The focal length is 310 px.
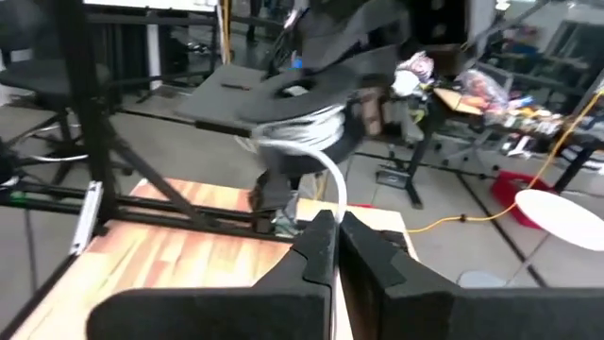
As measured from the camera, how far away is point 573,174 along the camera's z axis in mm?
2680

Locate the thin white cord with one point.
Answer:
(341, 193)

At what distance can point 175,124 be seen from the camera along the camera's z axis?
2.782m

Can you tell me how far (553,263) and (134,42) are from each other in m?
3.785

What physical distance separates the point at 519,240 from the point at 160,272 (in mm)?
2649

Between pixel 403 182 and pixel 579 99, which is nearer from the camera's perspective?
pixel 403 182

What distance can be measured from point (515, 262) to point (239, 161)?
217.0cm

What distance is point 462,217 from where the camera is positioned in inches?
96.25

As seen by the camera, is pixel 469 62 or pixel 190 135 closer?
pixel 469 62

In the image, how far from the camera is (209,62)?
10.906 ft

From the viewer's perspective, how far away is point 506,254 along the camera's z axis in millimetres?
2189

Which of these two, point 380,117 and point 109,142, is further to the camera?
point 109,142

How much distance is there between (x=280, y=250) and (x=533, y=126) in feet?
7.161

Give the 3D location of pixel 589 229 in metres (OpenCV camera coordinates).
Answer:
(1.277, 0.268, 1.368)

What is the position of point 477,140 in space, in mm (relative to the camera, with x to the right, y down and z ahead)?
(1753, -318, 3137)

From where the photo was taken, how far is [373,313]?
2.50 inches

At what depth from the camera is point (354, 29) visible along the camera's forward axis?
0.633 feet

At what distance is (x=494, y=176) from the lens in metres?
3.219
